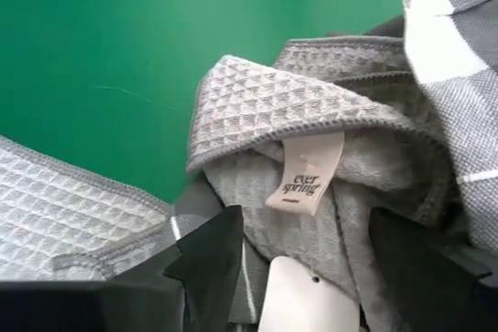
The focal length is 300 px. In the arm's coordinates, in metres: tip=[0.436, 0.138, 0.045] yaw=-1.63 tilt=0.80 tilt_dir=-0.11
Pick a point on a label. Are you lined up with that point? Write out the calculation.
Label: at (305, 175)
Going straight down, the gripper lands at: (310, 220)
Gap right in the image: about -0.002 m
Gap up in the image: about 0.014 m
Image right, in the arm's axes = (cos(yaw), sin(yaw)) = (cos(-1.63), sin(-1.63)) = (-0.059, -0.998)
Image up, in the arm's axes = (-sin(yaw), cos(yaw)) = (0.998, -0.059)
Move = gap right * image right + gap up * image up = -0.002 * (-0.059, -0.998) + 0.014 * (0.998, -0.059) = (0.014, 0.001) m
Goal = tip + move = (0.436, 0.138) + (0.014, 0.001) = (0.450, 0.139) m
Length of the move = sqrt(0.014^2 + 0.001^2) = 0.014 m
Lined up (within 0.02 m)? 0.014 < 0.02, so yes
